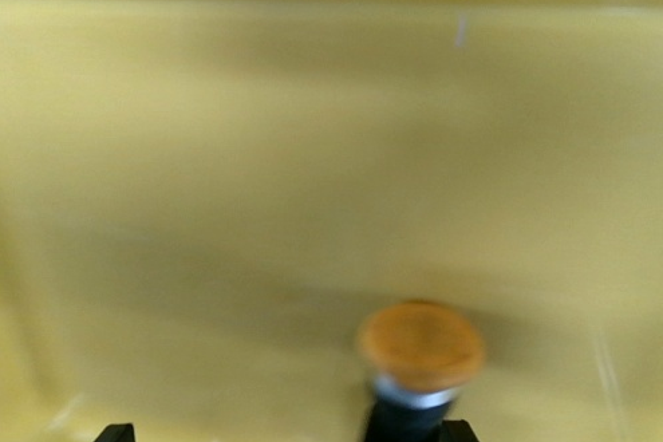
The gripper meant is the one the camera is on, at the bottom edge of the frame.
How does the arm need to move the fingertips, in the gripper frame, to reach the orange-yellow cap at 418,354? Reply in plain English.
1.6 inches to the right, 0.9 inches up and 0.2 inches forward, gripper frame.
